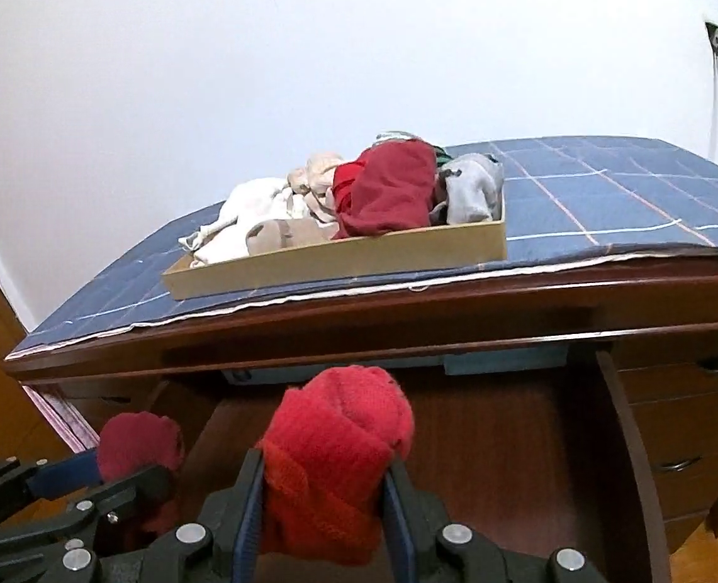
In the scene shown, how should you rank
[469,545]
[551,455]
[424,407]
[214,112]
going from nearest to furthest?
[469,545] < [551,455] < [424,407] < [214,112]

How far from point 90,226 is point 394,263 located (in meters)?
1.038

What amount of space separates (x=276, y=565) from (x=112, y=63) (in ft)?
3.321

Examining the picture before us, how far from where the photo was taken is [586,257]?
8.41 inches

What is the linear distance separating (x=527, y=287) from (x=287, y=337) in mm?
163

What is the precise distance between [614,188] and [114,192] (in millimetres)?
1036

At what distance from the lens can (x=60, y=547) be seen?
0.075 meters

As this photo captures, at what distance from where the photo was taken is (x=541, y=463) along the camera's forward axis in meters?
0.249

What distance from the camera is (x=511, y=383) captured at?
1.081ft

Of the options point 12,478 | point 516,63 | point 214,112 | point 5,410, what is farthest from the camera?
point 5,410

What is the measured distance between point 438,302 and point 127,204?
0.928 metres

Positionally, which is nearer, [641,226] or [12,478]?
[12,478]

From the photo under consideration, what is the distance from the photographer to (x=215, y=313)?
0.281 metres

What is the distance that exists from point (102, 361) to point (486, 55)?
0.741 meters

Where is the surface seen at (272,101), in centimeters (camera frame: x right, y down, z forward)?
(-15.9, -38.2, 68.9)

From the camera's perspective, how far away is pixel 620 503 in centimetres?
16.3

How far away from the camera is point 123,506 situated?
10.9 centimetres

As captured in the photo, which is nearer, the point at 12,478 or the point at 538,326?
the point at 12,478

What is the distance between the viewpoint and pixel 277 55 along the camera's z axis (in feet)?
2.089

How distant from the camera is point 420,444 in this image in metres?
0.297

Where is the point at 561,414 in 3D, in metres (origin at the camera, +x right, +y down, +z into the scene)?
(0.173, 0.095, 0.283)

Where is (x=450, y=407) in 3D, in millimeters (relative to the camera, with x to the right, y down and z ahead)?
(83, 99, 325)
